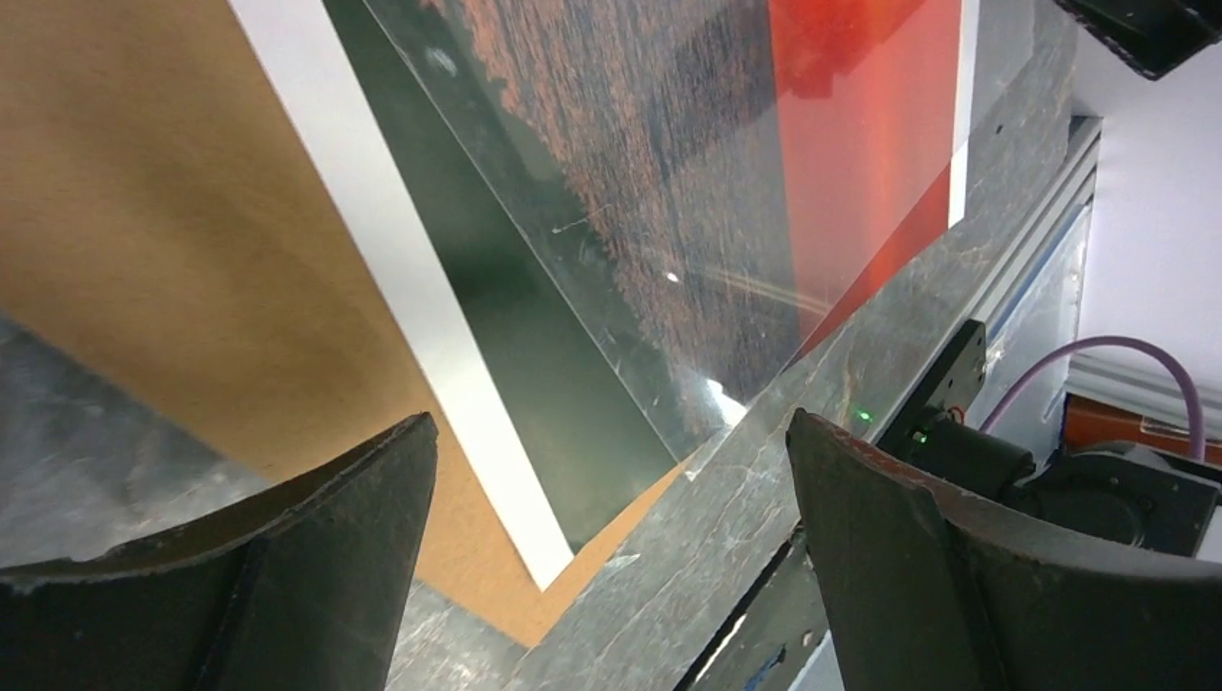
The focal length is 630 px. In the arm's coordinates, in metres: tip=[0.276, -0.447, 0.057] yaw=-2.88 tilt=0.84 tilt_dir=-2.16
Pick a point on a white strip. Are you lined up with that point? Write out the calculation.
White strip: at (405, 269)
Spot straight below the gripper: (516, 370)
Gap right in the picture ~ -0.029 m
Gap up in the picture ~ 0.035 m
Picture right, in the arm's axes = (cos(yaw), sin(yaw)) = (cos(-2.88), sin(-2.88)) = (-0.966, -0.259)
Picture up, in the arm's axes = (-sin(yaw), cos(yaw)) = (0.259, -0.966)
Move = gap right * picture right + gap up * picture up = -0.029 * (-0.966, -0.259) + 0.035 * (0.259, -0.966) = (0.037, -0.026) m
New position = tip + move = (0.276, -0.447) + (0.037, -0.026) = (0.313, -0.473) m
Length of the move = sqrt(0.037**2 + (-0.026)**2) = 0.045 m
Lined up (within 0.02 m)? 0.045 >= 0.02, so no
